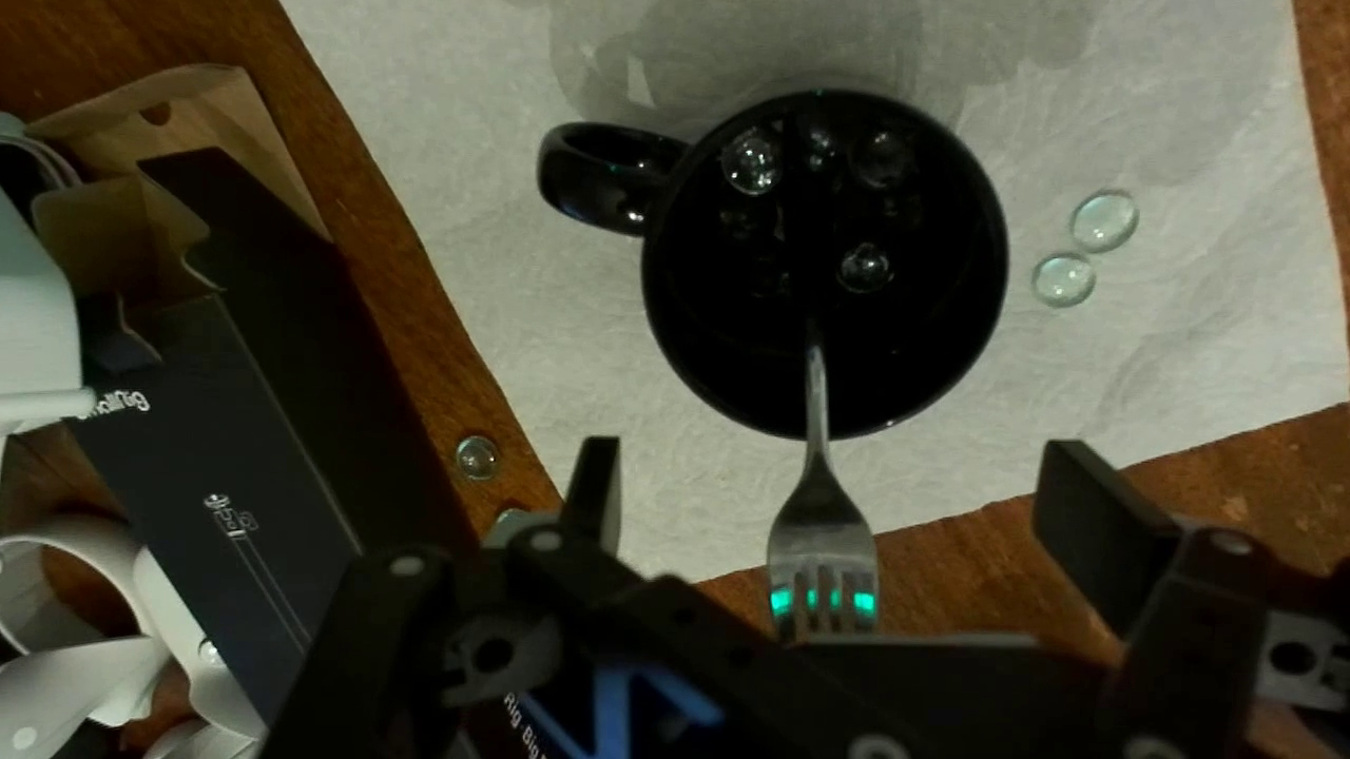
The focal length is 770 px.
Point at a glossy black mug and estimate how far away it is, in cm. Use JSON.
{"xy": [717, 353], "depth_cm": 19.9}
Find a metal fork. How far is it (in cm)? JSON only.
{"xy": [823, 522], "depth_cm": 17.2}
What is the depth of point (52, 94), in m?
0.286
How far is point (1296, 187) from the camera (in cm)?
23.8
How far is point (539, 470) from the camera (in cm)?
31.9
